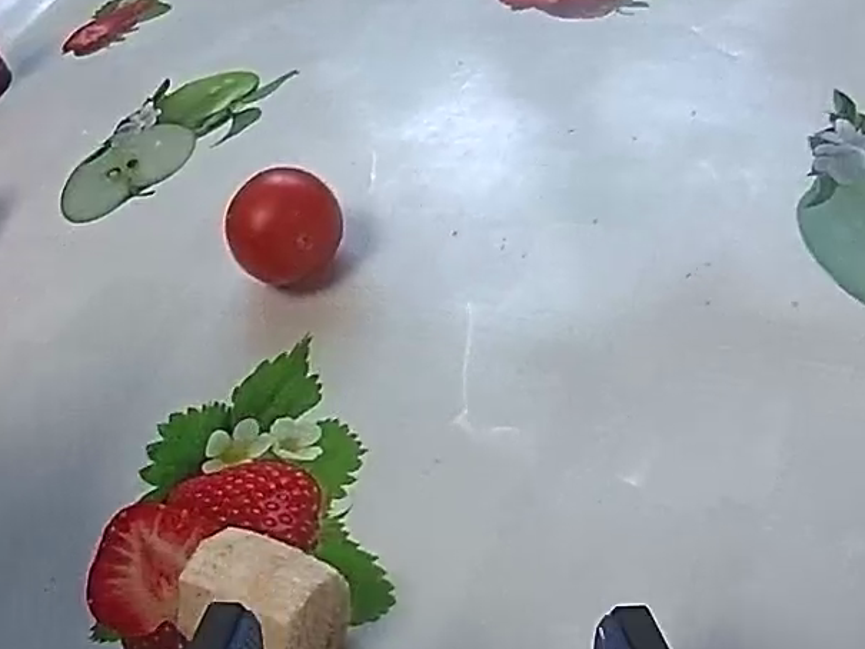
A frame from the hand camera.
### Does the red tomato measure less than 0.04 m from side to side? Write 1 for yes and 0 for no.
1

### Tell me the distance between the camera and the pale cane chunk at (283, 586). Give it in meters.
0.150 m.

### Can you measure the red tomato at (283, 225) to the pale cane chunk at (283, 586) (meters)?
0.104 m.

